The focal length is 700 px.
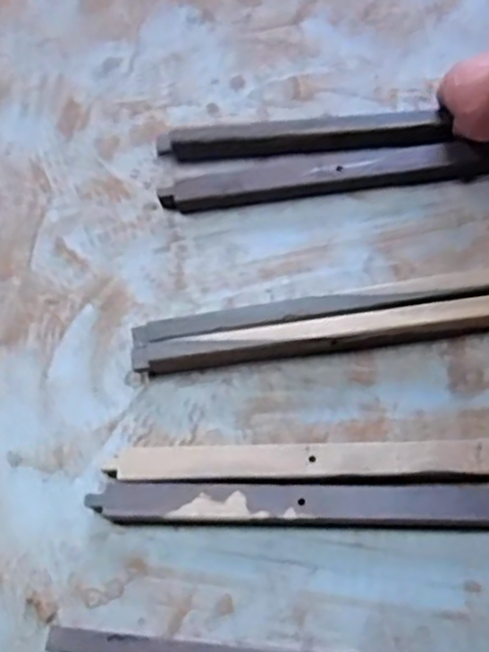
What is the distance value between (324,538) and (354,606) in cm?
6.1

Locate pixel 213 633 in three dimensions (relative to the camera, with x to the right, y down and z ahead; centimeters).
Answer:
(-2.5, 24.8, 55.3)

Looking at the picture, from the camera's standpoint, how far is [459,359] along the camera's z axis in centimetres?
61.8

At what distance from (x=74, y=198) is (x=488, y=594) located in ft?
1.819

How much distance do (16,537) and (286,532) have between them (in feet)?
0.754

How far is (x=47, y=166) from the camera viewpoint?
0.802 meters

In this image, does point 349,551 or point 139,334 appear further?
point 139,334

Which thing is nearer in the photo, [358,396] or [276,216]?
[358,396]

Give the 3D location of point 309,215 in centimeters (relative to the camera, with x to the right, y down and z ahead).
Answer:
(6.8, -10.5, 71.3)

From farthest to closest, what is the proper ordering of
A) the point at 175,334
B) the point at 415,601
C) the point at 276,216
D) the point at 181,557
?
the point at 276,216 > the point at 175,334 > the point at 181,557 > the point at 415,601

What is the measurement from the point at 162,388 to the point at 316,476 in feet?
0.561

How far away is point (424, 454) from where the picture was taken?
0.566m

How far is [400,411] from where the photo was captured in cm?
60.6

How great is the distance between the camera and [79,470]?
2.098 ft

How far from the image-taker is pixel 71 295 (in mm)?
724

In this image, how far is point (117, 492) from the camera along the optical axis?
608 millimetres

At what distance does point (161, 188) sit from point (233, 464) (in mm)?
298

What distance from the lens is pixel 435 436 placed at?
590 mm

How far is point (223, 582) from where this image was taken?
571 mm

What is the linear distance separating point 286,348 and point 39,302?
0.251 m

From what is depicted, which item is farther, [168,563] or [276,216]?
[276,216]

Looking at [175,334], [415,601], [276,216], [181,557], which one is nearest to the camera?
[415,601]

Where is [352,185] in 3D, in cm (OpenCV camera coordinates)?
(11.0, -13.6, 70.9)
